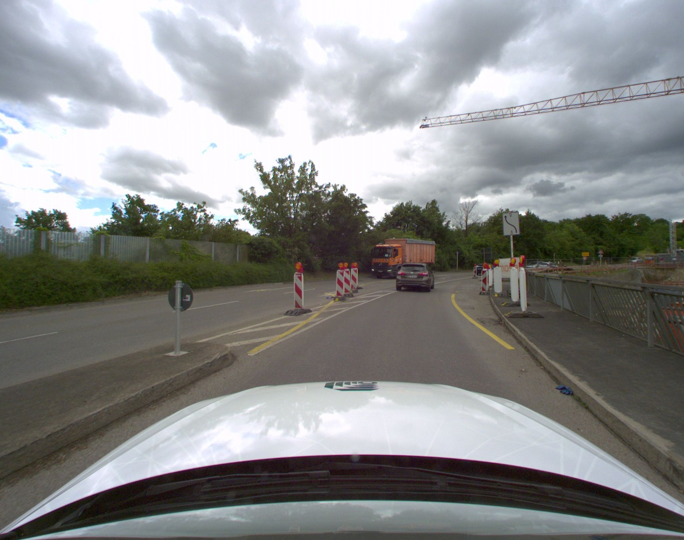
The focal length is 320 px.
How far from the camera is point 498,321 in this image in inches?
315

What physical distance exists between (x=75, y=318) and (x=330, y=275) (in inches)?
858

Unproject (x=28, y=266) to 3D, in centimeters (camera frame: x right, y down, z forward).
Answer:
(-1039, -12, 1081)

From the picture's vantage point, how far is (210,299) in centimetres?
1294

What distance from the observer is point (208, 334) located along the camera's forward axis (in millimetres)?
6598

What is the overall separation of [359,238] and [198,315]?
2497 centimetres

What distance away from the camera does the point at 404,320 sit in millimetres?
8066

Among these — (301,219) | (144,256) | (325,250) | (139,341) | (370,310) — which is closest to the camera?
(139,341)

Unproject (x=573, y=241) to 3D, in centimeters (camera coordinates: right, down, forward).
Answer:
(5418, -662, 7429)

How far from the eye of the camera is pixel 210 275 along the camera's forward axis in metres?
17.0

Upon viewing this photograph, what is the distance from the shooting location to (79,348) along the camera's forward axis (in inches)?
217

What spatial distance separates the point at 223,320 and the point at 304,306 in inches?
91.6

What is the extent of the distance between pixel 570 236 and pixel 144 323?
8959 centimetres

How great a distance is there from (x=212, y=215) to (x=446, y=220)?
126 ft

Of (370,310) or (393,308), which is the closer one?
(370,310)

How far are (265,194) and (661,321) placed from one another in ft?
83.2

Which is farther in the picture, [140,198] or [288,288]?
[140,198]

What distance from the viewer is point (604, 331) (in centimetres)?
592

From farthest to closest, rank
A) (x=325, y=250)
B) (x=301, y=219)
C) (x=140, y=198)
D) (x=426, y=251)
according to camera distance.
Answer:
(x=140, y=198), (x=426, y=251), (x=325, y=250), (x=301, y=219)

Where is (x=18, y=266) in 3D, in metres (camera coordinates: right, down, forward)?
(-10.39, -0.11, 10.50)

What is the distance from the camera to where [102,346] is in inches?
227

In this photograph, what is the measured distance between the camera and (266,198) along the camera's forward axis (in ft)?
82.6

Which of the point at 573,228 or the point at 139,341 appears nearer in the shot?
the point at 139,341
